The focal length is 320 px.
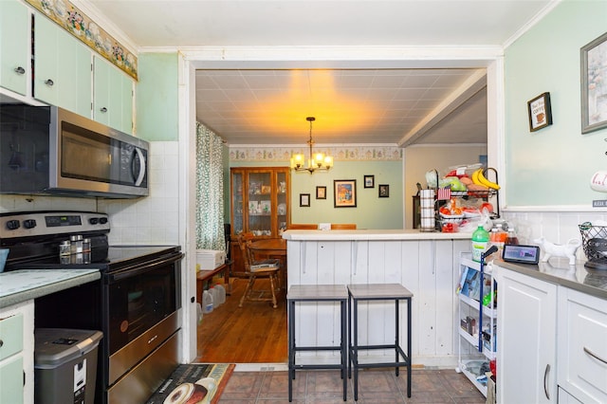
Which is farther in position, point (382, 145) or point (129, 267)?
point (382, 145)

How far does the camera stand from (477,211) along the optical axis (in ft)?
7.99

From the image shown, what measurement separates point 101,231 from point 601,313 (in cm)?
268

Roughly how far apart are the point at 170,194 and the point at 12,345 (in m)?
1.40

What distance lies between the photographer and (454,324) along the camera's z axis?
96.1 inches

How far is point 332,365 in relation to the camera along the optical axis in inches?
78.5

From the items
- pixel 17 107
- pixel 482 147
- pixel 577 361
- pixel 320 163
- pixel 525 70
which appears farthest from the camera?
pixel 482 147

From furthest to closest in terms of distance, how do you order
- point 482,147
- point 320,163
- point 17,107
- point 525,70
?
point 482,147
point 320,163
point 525,70
point 17,107

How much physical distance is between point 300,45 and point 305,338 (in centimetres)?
216

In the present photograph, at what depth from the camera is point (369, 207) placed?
6047mm

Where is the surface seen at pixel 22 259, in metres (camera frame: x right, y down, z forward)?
(-1.44, 0.29, 1.66)

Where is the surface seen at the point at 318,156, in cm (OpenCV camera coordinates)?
(20, -63, 446)

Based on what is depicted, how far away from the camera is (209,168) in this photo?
468cm

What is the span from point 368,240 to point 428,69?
1583 millimetres

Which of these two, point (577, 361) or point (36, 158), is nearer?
point (577, 361)

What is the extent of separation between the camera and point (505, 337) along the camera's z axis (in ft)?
5.06

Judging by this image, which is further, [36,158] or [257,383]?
[257,383]

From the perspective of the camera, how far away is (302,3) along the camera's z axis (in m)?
1.87

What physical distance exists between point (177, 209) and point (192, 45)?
47.6 inches

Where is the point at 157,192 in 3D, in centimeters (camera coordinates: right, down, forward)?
(-107, -7, 239)

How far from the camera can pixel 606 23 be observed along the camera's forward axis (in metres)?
1.52

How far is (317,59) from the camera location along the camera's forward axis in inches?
94.0

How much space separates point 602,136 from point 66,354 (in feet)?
8.37
